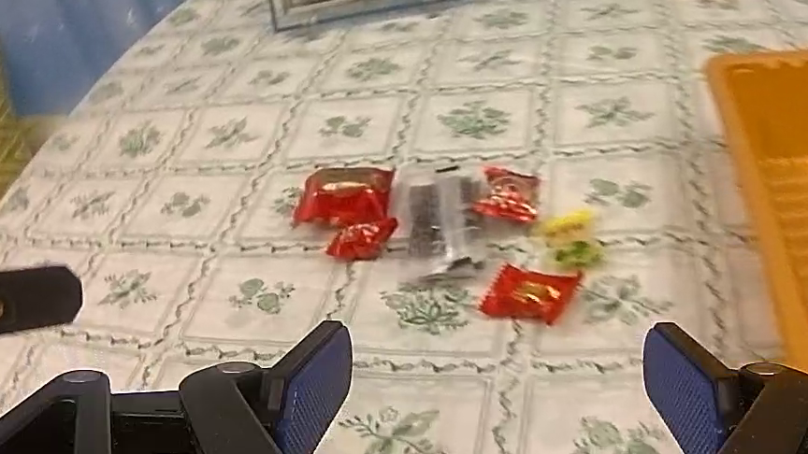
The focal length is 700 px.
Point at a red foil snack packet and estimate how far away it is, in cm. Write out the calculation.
Pixel: (517, 295)
Opposite edges: (489, 288), (570, 301)
Size in the image = sqrt((570 - 489)**2 + (301 - 288)**2) = 82 px
Actual size ~ 4.3 cm
Depth = focal length * actual size / size in the image = 700 * 4.3 / 82 = 36.7 cm
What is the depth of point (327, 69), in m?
0.612
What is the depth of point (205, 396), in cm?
8.3
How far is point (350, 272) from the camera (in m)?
0.399
